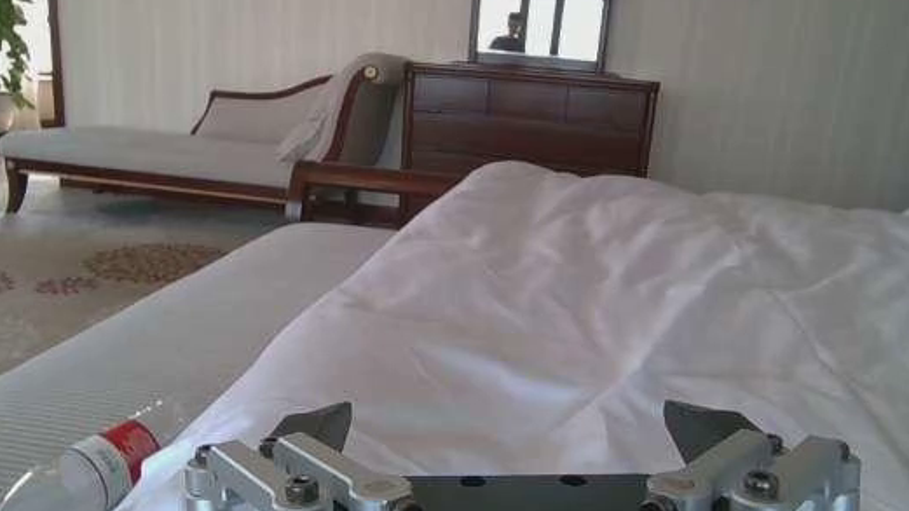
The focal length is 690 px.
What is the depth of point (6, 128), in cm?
485.4
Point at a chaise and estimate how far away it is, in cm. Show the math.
Pixel: (238, 154)
Opposite edges: (7, 199), (392, 114)
Size in the image = sqrt((392 - 7)^2 + (199 - 114)^2) = 394 px
Physical size: about 190.9 cm
Depth = focal length * physical size / size in the image = 690 * 190.9 / 394 = 334.3 cm
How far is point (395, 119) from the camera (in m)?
3.454
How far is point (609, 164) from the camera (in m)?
3.156
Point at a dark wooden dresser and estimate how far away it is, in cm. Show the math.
Pixel: (471, 114)
Opposite edges: (405, 117), (651, 124)
Size in the image = sqrt((651 - 405)^2 + (124 - 117)^2) = 246 px
Physical size: about 112.5 cm
Depth = focal length * physical size / size in the image = 690 * 112.5 / 246 = 315.5 cm
